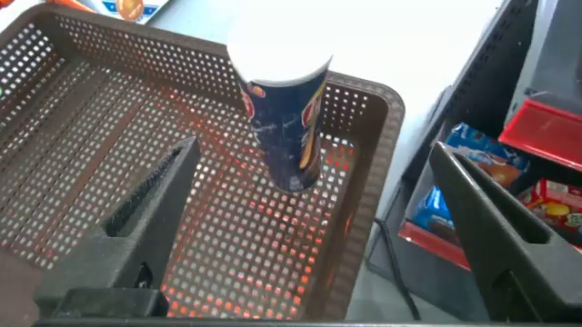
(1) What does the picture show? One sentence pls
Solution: A gripper's view of a dark blue cylindrical container in a brown perforated basket, next to a rack of colorful packages.
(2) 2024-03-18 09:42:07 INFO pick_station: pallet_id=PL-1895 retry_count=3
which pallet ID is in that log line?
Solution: PL-1895
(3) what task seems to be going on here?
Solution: Probably picking or placing packaged goods
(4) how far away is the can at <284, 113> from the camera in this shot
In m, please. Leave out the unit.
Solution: 0.205
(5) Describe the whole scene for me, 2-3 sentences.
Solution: A brown perforated plastic basket sits on a light surface with a dark blue cylindrical container standing in it, its top washed out by glare. Dark gripper fingers come in from the left and right. On the right there's a dark rack with red edging holding blue and red snack-like packages.
